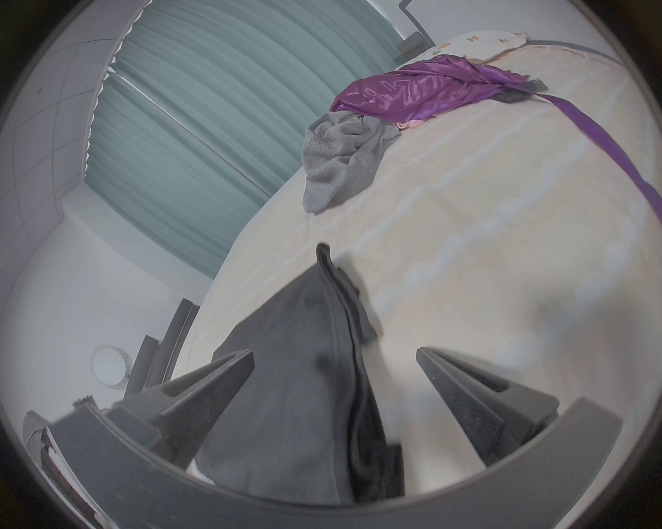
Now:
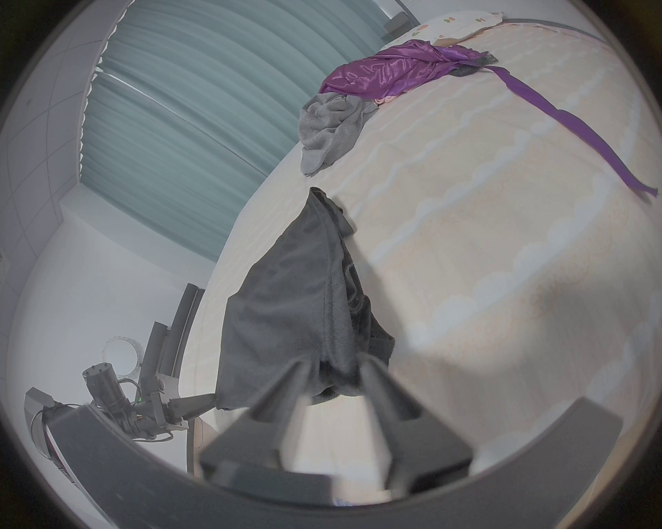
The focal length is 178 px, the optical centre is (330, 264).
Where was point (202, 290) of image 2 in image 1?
[196, 308]
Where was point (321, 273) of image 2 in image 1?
[326, 411]
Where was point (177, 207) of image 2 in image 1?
[177, 220]
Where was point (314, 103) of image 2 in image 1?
[324, 123]
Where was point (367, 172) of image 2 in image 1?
[398, 233]
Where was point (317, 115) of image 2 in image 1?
[326, 138]
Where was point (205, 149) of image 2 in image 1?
[208, 164]
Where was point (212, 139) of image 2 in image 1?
[216, 154]
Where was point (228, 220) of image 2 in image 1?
[228, 238]
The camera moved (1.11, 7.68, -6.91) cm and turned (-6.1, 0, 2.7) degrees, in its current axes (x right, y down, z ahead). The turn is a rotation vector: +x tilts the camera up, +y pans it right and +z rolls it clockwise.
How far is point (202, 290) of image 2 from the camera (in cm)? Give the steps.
Same point in image 1: (196, 308)
Lens distortion: too large to triangulate
Depth ≈ 211.3 cm
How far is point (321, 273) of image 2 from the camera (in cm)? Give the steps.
Same point in image 1: (326, 411)
Lens distortion: too large to triangulate
Depth ≈ 17.5 cm
